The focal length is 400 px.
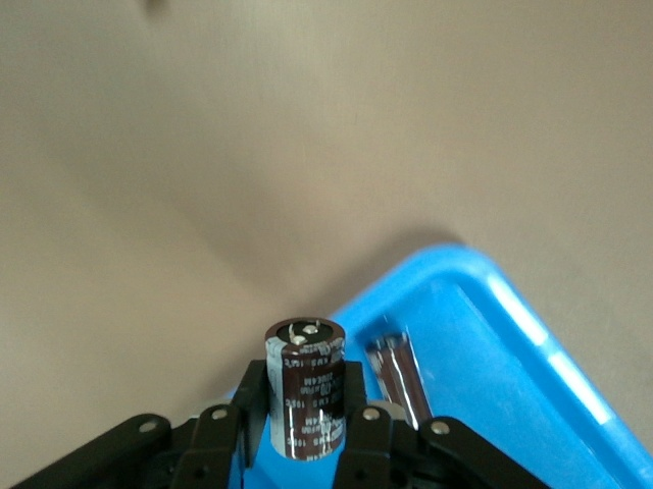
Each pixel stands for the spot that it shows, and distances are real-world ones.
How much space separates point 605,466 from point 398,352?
0.514ft

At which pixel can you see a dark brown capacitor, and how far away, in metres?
(305, 392), 0.139 metres

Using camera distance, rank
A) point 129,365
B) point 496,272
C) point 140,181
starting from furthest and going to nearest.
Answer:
point 129,365
point 140,181
point 496,272

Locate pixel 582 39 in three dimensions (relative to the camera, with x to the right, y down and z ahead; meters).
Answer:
(0.146, -0.122, 0.227)

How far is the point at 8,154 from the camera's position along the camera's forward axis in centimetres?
28.1

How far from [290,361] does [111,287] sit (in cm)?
20.9

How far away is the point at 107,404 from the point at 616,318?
1.189 ft

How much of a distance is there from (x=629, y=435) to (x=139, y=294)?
1.052 feet

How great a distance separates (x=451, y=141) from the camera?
244 mm

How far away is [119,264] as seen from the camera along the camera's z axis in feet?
0.927

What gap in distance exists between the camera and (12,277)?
0.295 metres

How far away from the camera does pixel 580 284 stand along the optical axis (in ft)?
0.808

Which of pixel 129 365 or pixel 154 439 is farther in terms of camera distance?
pixel 129 365

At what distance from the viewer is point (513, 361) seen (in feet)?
0.836

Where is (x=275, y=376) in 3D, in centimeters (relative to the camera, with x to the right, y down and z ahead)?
(-1.9, 4.6, 14.2)

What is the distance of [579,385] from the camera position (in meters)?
0.223

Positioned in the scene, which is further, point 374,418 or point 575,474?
point 575,474

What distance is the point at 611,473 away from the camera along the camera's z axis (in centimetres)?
25.2
